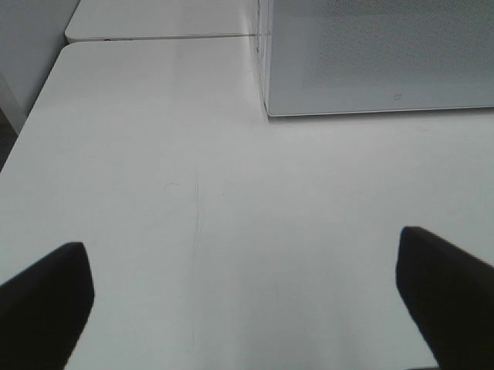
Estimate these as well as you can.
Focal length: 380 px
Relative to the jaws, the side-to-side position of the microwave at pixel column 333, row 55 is 11.2 centimeters right.
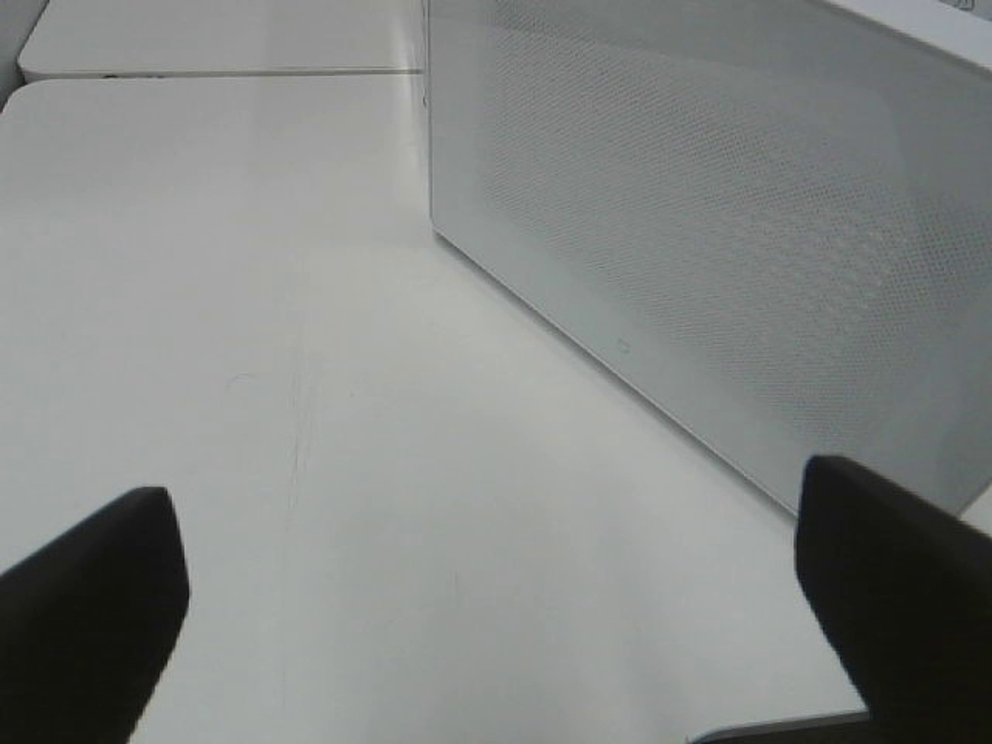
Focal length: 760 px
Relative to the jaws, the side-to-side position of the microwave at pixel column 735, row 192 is 10.5 centimeters right.
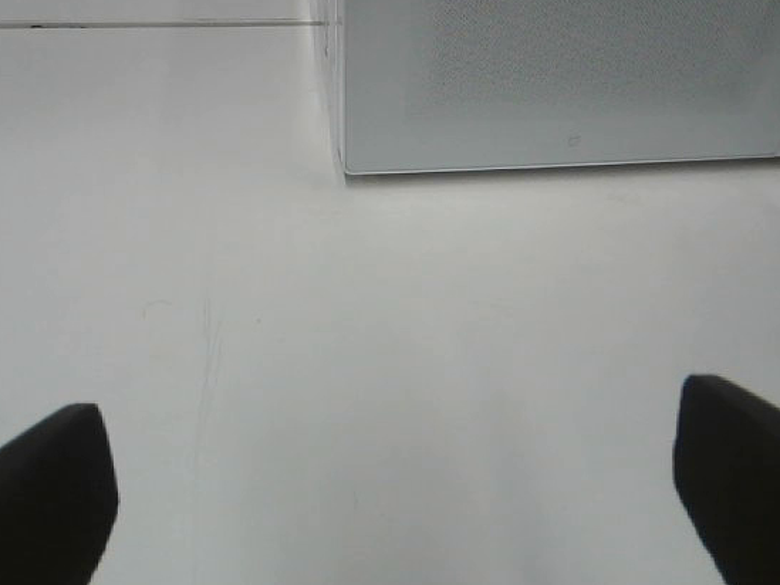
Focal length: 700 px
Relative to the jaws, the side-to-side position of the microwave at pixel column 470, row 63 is 5.4 centimeters right.
